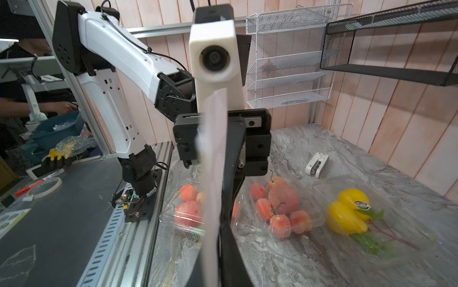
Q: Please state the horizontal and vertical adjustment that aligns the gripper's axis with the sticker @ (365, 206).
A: 286 mm to the right; 161 mm down
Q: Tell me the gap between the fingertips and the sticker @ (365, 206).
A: 370 mm
